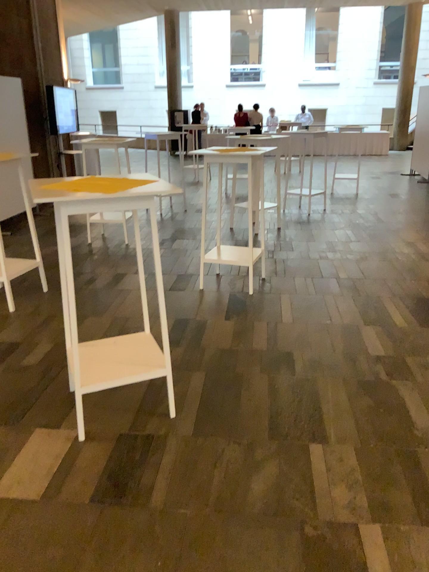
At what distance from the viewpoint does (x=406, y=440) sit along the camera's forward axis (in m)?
2.29

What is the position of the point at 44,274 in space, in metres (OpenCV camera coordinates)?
(-1.60, -0.09, 4.46)

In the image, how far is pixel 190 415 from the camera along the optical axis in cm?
250

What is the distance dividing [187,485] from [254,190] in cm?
248

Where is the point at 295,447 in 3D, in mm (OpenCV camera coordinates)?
(377, 771, 2256)

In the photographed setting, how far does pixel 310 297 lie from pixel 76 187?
2439 mm

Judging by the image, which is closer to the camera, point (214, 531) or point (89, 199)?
point (214, 531)

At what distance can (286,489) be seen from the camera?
201cm

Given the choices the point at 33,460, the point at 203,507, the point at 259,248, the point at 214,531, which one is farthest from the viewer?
the point at 259,248

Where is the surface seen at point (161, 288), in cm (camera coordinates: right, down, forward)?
(-25, 2, 221)

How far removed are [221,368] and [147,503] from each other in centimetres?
112

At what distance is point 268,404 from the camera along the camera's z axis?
2584 millimetres

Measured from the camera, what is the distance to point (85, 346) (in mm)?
2586

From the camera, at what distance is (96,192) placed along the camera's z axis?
83.6 inches

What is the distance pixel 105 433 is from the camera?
2.38 meters

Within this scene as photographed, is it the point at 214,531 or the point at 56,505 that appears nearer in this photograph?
the point at 214,531

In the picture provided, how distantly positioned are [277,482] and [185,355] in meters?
1.23

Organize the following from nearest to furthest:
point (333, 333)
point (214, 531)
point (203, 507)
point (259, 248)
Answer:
point (214, 531)
point (203, 507)
point (333, 333)
point (259, 248)

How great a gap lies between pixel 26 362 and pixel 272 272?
2456mm

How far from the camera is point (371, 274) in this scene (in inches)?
178

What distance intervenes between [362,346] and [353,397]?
0.65 metres

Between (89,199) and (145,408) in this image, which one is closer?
(89,199)

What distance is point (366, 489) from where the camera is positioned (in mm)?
1997
